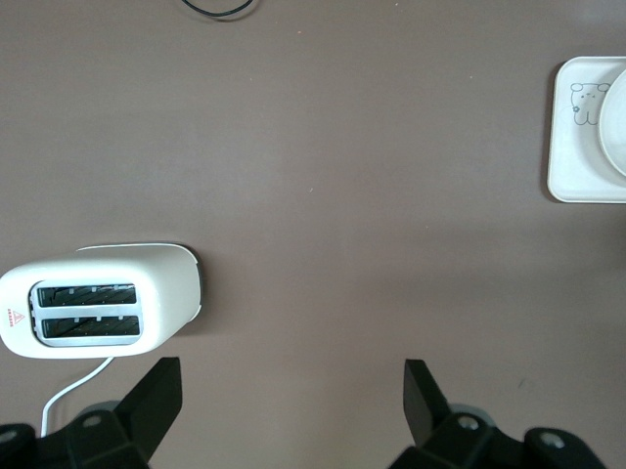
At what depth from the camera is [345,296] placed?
63.1cm

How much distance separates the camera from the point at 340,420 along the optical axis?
0.652 m

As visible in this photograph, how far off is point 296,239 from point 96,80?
1.353ft

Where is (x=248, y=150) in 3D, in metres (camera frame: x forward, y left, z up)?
(0.611, 0.108, 0.142)

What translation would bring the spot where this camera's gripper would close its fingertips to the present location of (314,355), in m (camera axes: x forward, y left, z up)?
(0.478, -0.008, -0.135)

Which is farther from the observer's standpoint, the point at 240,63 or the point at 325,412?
the point at 325,412

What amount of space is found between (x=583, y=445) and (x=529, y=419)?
67.7 centimetres

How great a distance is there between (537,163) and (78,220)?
757 mm

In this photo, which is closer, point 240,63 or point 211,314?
point 240,63

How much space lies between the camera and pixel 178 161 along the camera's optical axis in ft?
2.017

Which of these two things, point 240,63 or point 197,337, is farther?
point 197,337

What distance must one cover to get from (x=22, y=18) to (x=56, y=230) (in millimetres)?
337

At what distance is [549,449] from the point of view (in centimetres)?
9.1

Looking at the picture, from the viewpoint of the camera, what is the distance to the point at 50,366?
0.655 m

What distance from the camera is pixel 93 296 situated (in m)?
0.509

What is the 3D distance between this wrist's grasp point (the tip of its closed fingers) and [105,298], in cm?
44.0

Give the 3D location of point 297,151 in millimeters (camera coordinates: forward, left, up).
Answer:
(609, 29, 139)

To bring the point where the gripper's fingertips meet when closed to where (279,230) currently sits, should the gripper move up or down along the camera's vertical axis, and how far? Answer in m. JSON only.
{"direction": "up", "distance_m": 0.076}

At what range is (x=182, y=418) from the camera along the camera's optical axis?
0.659 meters

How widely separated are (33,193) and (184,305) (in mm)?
333

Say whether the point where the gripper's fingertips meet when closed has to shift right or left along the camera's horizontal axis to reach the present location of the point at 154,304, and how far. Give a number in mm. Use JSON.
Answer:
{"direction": "left", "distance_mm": 198}

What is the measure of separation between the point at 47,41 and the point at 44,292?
405mm

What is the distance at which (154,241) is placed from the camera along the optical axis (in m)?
0.629

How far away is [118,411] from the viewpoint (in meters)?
0.116

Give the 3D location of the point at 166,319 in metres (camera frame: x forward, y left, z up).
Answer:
(0.505, 0.200, -0.108)
